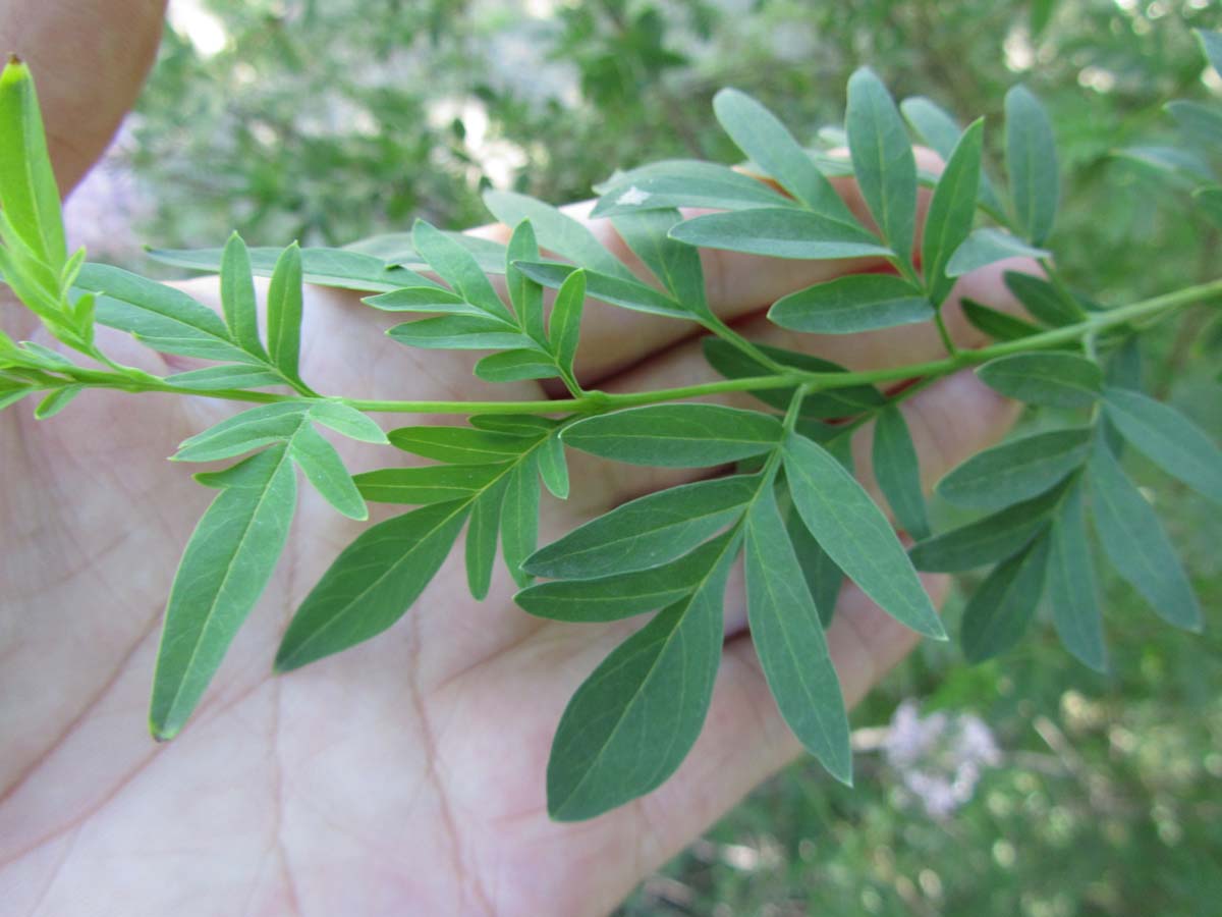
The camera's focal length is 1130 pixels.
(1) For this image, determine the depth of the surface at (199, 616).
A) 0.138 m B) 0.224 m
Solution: A)
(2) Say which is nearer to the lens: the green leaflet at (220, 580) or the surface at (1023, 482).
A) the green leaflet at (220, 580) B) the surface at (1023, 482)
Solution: A)
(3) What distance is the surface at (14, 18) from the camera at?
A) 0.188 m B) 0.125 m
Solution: A)
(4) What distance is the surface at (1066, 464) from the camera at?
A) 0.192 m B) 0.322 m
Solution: A)
